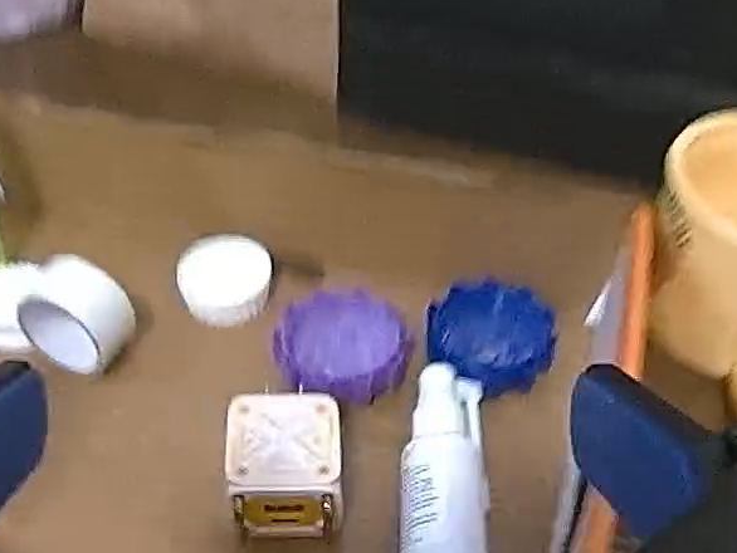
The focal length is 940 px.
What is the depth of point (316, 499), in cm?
30.2
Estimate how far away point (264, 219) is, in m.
0.427
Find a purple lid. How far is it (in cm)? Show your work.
Pixel: (342, 343)
Edge pixels: (274, 325), (408, 360)
Span in pixels = √((408 − 274)² + (360 − 325)²) = 138 px
True span ≈ 5.6 cm
Distance from the camera = focal length × true span / span in pixels = 940 × 5.6 / 138 = 38.1 cm
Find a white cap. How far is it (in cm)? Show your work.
Pixel: (225, 280)
Edge pixels: (175, 280), (273, 280)
Span in pixels = 273 − 175 = 98 px
True span ≈ 4.3 cm
Distance from the camera = focal length × true span / span in pixels = 940 × 4.3 / 98 = 41.2 cm
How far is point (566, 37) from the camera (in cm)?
45.6
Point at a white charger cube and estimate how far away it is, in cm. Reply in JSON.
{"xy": [286, 463], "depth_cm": 30.5}
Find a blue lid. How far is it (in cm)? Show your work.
Pixel: (493, 337)
Edge pixels: (437, 299), (548, 370)
Span in pixels = √((548 − 437)² + (370 − 299)²) = 132 px
True span ≈ 5.5 cm
Distance from the camera = focal length × true span / span in pixels = 940 × 5.5 / 132 = 39.2 cm
